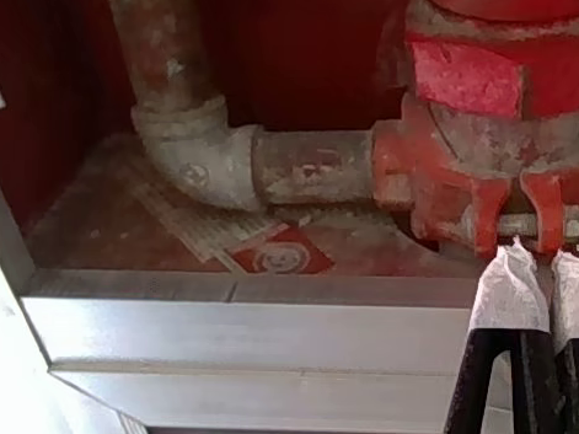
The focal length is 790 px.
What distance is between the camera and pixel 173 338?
0.351 m

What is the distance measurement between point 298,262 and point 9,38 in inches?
6.05

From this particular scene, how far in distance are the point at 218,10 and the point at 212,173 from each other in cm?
9.8

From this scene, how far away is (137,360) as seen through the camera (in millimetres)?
364

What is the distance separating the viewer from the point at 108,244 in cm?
41.0

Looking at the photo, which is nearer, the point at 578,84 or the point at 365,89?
the point at 578,84

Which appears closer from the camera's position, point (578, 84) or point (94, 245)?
point (578, 84)

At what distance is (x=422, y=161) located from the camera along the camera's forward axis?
0.348 metres

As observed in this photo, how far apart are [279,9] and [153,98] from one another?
93 millimetres

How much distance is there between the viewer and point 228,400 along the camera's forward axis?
0.365 meters

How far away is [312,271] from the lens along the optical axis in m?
0.376

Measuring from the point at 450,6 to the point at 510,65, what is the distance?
3.1 cm

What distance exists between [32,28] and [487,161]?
0.221 metres

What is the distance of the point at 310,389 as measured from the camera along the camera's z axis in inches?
13.77

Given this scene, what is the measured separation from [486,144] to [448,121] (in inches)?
0.75

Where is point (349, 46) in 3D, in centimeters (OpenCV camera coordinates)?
(3.4, -8.9, 43.6)

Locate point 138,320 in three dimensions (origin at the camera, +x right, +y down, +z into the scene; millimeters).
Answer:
(-59, 43, 351)

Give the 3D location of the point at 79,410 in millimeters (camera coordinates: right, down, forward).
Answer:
(-94, 90, 393)

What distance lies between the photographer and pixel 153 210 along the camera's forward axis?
0.433 m

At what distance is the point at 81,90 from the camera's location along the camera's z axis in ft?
1.534
